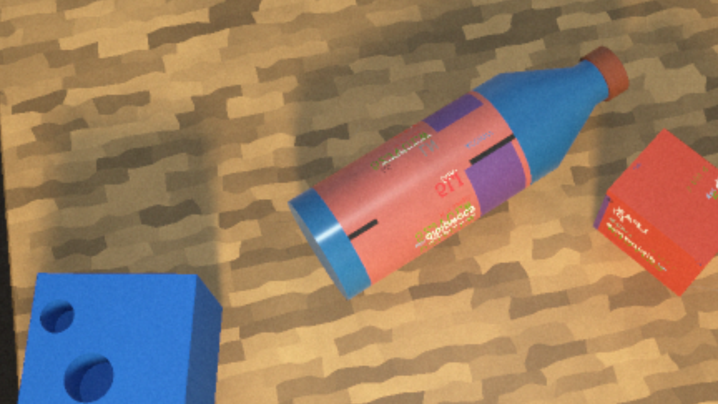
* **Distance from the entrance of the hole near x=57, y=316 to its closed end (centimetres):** 2.2
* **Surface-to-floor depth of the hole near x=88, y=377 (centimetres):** 2.5
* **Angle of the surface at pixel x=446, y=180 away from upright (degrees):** 64
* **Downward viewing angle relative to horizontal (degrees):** 69
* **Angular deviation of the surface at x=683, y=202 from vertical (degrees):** 90
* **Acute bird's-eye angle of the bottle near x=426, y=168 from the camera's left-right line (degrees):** 32
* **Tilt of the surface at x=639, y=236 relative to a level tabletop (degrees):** 90
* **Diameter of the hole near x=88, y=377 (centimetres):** 2.5
